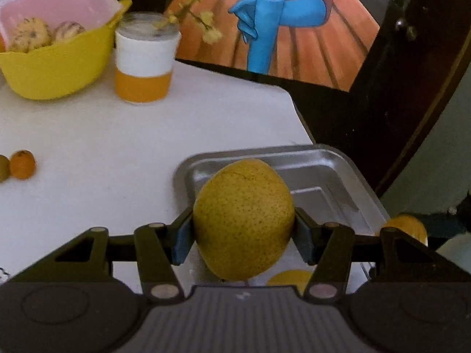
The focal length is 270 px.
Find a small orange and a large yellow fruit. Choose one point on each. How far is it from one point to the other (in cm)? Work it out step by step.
Small orange: at (22, 163), depth: about 19.0 cm
Large yellow fruit: at (244, 207), depth: about 12.2 cm
Difference in the image plane: about 20.9 cm
Depth difference = 19.0 - 12.2 = 6.8 cm
Total distance = sqrt(difference in the image plane^2 + depth difference^2) = sqrt(20.9^2 + 6.8^2) = 22.0 cm
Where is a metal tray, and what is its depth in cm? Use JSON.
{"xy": [325, 183], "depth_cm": 29.2}
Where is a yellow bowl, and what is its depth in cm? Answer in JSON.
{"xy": [52, 72], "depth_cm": 24.4}
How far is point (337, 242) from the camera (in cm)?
9.0
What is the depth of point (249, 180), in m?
0.131
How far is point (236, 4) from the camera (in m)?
0.597
